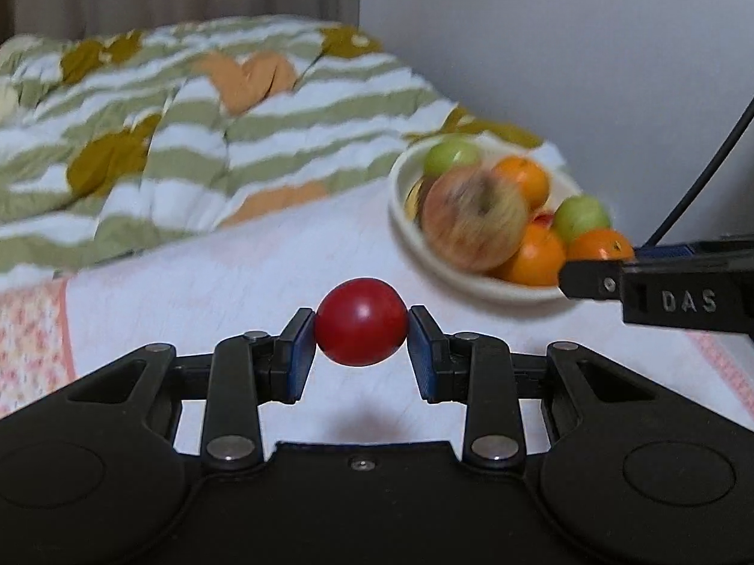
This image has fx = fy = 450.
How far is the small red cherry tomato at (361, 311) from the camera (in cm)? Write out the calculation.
Real size ≈ 2.9 cm
Opposite edges: (361, 278), (361, 366)
Size in pixels = 366 - 278 = 88 px
Depth = focal length · real size / size in pixels = 450 · 2.9 / 88 = 14.8 cm
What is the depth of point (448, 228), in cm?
28.3
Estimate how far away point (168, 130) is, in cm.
66.4
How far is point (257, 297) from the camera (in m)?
0.305
